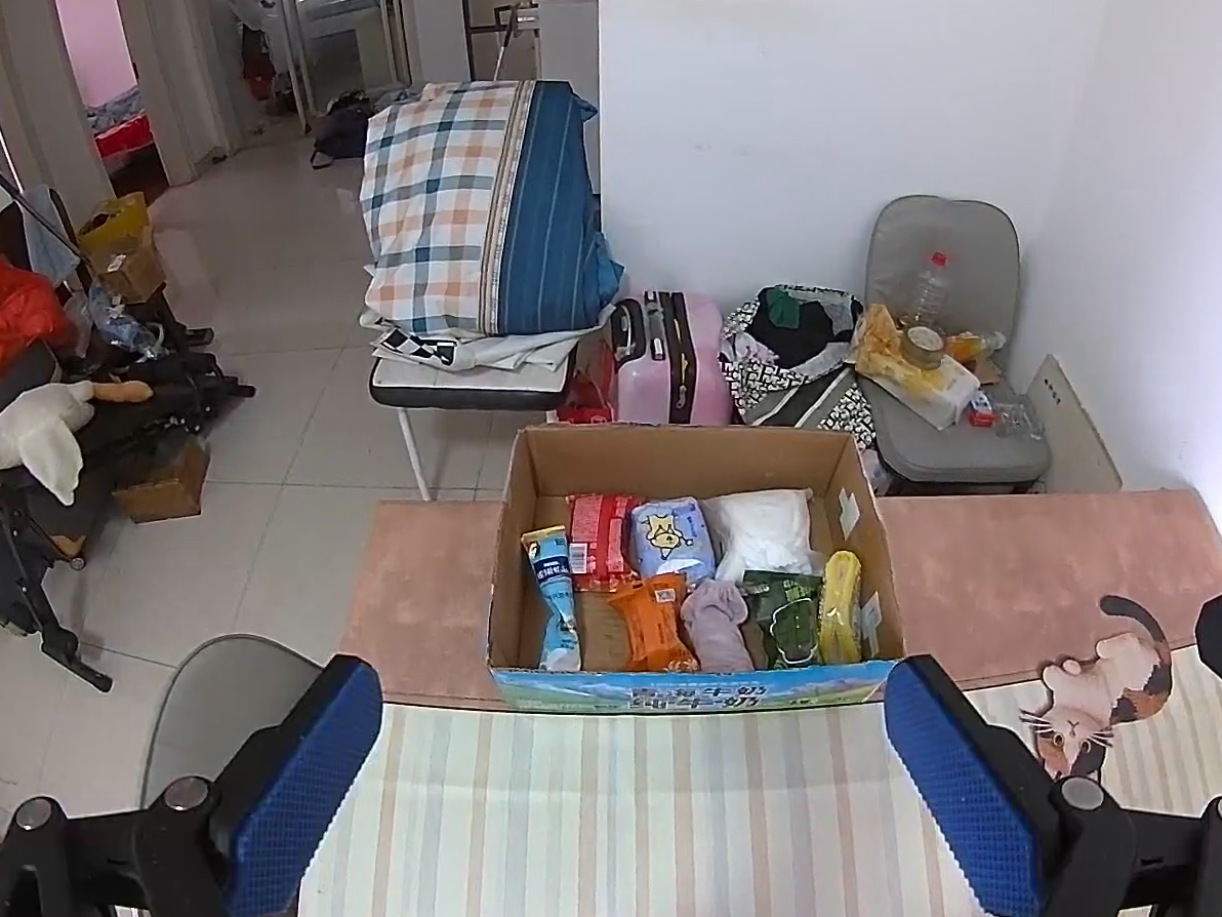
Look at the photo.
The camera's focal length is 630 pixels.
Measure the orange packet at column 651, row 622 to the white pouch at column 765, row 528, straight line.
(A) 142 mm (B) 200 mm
A
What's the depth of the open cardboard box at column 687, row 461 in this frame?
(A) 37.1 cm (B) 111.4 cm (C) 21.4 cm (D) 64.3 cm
D
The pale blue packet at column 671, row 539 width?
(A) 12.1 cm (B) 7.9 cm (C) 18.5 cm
B
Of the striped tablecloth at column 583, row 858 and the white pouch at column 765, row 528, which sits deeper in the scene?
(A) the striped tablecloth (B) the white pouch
B
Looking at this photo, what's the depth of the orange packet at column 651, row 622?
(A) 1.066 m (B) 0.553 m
B
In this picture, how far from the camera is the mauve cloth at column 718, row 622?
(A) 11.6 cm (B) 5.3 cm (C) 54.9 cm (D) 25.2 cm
C
